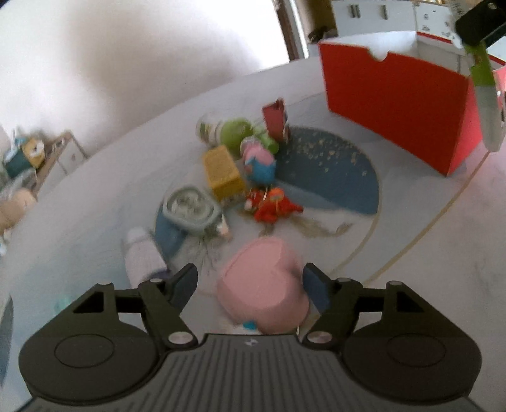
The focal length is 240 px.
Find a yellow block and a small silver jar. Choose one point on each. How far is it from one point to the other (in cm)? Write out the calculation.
Yellow block: at (223, 174), depth ≈ 22.5 cm
Small silver jar: at (192, 210), depth ≈ 23.0 cm
Gap in the image plane ≈ 4.6 cm
Depth gap = 23.0 - 22.5 = 0.5 cm
Total distance = √(gap in the image plane² + depth gap²) = √(4.6² + 0.5²) = 4.6 cm
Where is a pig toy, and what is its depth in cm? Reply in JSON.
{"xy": [259, 162], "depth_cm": 22.3}
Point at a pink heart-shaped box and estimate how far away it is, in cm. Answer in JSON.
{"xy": [262, 285], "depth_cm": 13.0}
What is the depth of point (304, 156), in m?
0.26
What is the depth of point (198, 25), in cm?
88.5
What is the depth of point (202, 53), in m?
0.99
